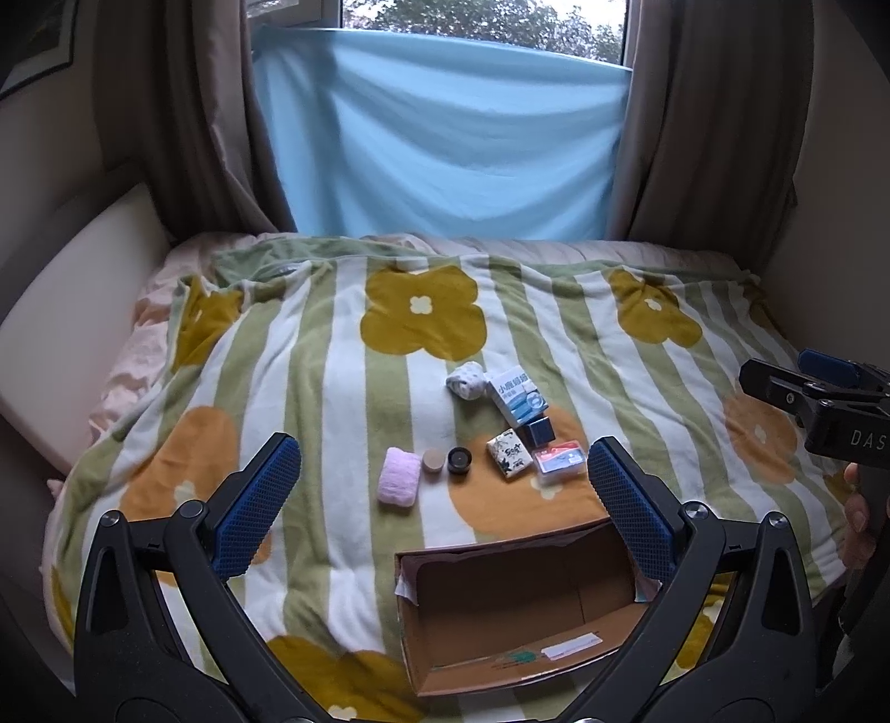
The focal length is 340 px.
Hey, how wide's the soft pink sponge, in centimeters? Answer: 5.4
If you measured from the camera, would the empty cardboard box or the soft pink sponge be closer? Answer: empty cardboard box
